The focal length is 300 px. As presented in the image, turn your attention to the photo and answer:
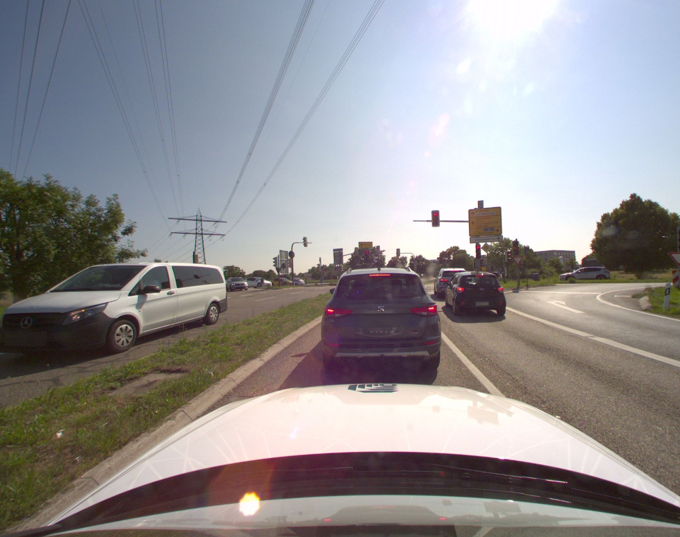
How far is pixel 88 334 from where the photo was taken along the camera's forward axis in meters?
6.16

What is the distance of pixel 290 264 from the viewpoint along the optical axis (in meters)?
37.9

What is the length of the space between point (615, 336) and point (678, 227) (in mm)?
41045

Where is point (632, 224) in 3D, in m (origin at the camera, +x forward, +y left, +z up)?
(32.33, -34.77, 5.11)

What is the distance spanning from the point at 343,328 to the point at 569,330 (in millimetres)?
6274

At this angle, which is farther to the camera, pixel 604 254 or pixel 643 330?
pixel 604 254

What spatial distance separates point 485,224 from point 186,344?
2310 cm

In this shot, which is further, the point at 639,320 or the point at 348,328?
the point at 639,320

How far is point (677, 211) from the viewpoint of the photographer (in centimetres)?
3207

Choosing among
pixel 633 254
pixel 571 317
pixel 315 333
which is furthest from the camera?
pixel 633 254

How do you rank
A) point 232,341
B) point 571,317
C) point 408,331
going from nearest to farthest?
point 408,331 → point 232,341 → point 571,317

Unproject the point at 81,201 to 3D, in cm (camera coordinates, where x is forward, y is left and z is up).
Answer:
(1383, 1080, 278)

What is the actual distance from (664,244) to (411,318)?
45061 mm

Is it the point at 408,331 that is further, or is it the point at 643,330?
the point at 643,330

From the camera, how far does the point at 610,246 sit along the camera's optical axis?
34399 millimetres

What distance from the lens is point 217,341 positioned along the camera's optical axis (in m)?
6.21

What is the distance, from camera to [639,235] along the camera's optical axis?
105 ft

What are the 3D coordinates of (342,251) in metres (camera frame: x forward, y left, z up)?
(52.67, -0.58, 2.92)

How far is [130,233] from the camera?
14790mm

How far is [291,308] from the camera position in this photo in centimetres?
1127

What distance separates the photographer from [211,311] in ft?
31.0

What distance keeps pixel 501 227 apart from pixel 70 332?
80.7 feet

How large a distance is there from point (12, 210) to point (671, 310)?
77.0ft
